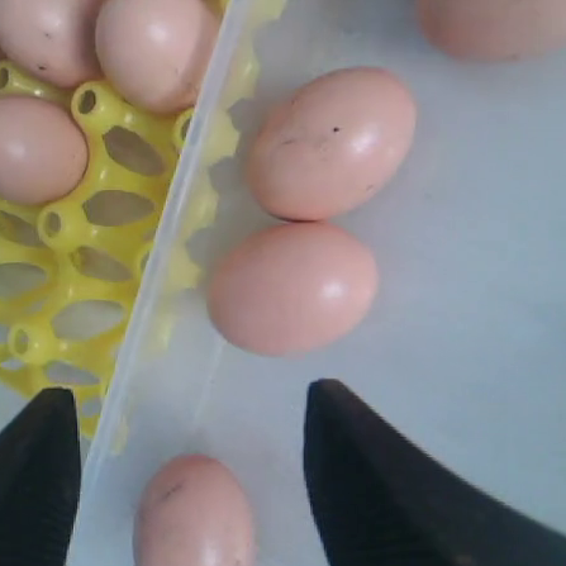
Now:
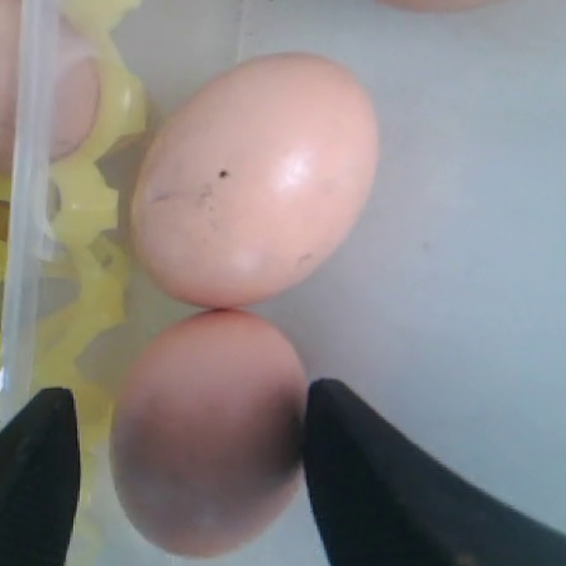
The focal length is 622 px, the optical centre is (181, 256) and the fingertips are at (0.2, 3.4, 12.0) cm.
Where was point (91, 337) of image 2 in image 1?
[195, 231]
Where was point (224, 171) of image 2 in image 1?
[336, 128]
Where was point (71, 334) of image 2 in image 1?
[187, 227]
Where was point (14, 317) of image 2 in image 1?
[177, 207]
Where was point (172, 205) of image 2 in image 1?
[297, 145]
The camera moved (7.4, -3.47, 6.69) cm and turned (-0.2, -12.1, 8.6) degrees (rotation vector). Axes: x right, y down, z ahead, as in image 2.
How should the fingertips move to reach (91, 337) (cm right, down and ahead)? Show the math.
Match in image 1: (195, 231)
Lens distortion: small
With the camera's turn undone = (195, 231) rotated by (0.2, 12.1, -8.6) degrees = (324, 216)
Parallax in x = 324 − 91 = 233 px
Pixels from centre = 324 − 181 = 143 px
Depth = (focal length × move right − pixels from centre × move ahead) / parallax = (622 × 7.4 − 143 × 6.69) / 233 = (4602.8 − 956.67) / 233 = 3646.13 / 233 = 15.6 cm
Right of the camera = (x − centre x) × depth / focal length = (91 − 181) × 15.6 / 622 = -2.3 cm
Down from the camera = (y − centre y) × depth / focal length = (337 − 256) × 15.6 / 622 = 2.0 cm
From the fingertips = (right, down, depth) − fingertips = (-2.3, 2.0, 15.6) − (0.2, 3.4, 12.0) = (-2.5, -1.4, 3.6) cm
If I closed now, would that point be between the fingertips? no
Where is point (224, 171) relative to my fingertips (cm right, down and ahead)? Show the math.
Match in image 1: (336, 128)
Lens distortion: small
With the camera's turn undone = (336, 128) rotated by (0.2, 12.1, -8.6) degrees = (462, 82)
Parallax in x = 462 − 224 = 238 px
Pixels from centre = 462 − 181 = 281 px
Depth = (focal length × move right − pixels from centre × move ahead) / parallax = (622 × 7.4 − 281 × 6.69) / 238 = (4602.8 − 1879.89) / 238 = 2722.91 / 238 = 11.4 cm
Right of the camera = (x − centre x) × depth / focal length = (224 − 181) × 11.4 / 622 = 0.8 cm
Down from the camera = (y − centre y) × depth / focal length = (171 − 256) × 11.4 / 622 = -1.6 cm
From the fingertips = (right, down, depth) − fingertips = (0.8, -1.6, 11.4) − (0.2, 3.4, 12.0) = (0.6, -5.0, -0.6) cm
If I closed now, would that point be between the fingertips? no
